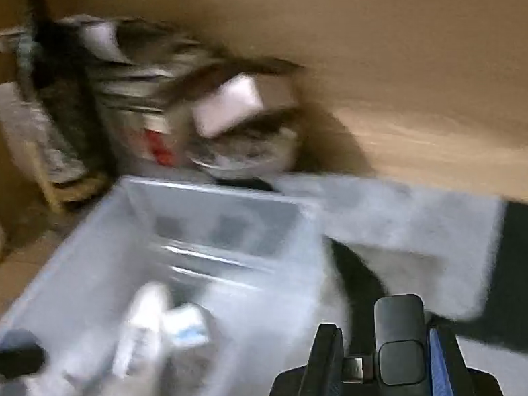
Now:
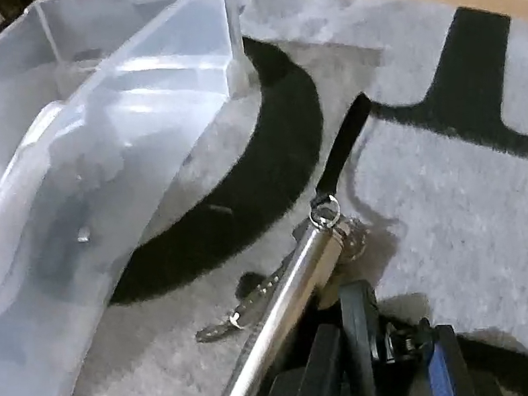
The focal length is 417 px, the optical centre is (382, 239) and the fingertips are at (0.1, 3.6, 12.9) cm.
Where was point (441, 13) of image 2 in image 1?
[488, 210]
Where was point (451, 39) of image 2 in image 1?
[497, 243]
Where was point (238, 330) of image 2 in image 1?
out of view
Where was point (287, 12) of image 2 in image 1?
[356, 204]
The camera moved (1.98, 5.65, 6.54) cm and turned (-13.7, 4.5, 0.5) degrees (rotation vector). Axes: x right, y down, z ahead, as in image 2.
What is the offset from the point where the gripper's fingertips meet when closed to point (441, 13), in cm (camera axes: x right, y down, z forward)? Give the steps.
Match in image 1: (488, 210)
Lens distortion: too large to triangulate
Estimated depth ≈ 26.9 cm
Right of the camera ≈ 4.3 cm
Down from the camera ≈ -16.5 cm
From the fingertips = (right, down, depth) - fingertips = (4.3, -16.5, 26.9) - (0.1, 3.6, 12.9) = (4.2, -20.1, 14.0) cm
Would closing now pinch that exact spot? no
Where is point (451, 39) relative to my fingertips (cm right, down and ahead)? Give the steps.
Match in image 1: (497, 243)
Lens distortion: too large to triangulate
Estimated depth ≈ 24.9 cm
Right of the camera ≈ 4.5 cm
Down from the camera ≈ -13.1 cm
From the fingertips = (right, down, depth) - fingertips = (4.5, -13.1, 24.9) - (0.1, 3.6, 12.9) = (4.4, -16.7, 12.0) cm
Would closing now pinch that exact spot? no
